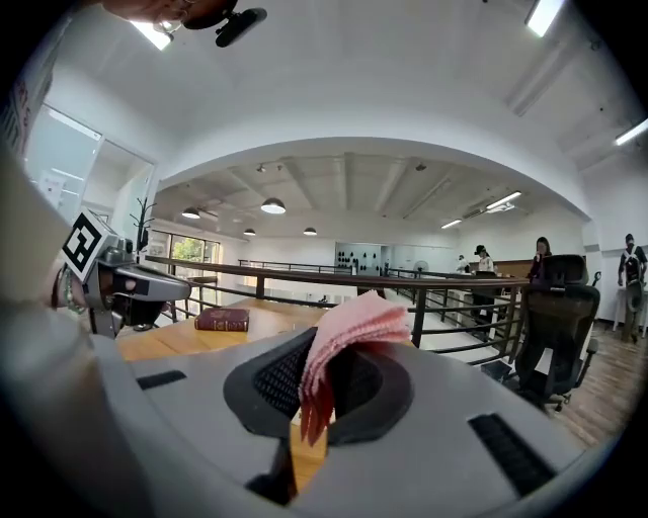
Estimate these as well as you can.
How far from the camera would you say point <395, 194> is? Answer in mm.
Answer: ~4442 mm
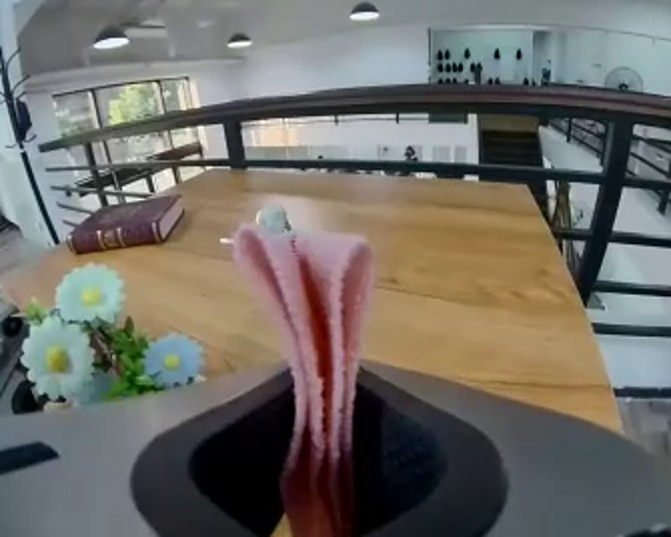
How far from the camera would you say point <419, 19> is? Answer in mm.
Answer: ~4477 mm
